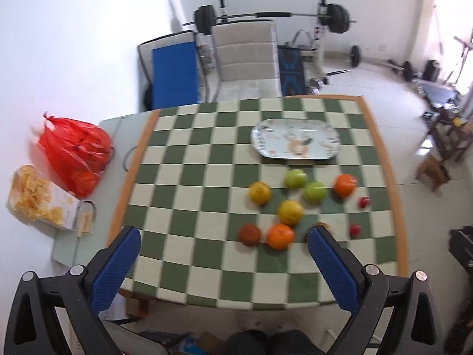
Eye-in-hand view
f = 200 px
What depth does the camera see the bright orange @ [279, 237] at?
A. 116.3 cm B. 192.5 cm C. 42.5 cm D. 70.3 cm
C. 42.5 cm
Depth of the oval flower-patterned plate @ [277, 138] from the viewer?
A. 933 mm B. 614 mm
B. 614 mm
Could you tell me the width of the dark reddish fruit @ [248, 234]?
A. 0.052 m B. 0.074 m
A. 0.052 m
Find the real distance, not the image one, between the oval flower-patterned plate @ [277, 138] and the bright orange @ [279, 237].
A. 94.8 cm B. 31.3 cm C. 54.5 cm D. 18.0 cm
B. 31.3 cm
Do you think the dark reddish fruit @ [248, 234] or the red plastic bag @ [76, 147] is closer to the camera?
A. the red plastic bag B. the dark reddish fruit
B. the dark reddish fruit
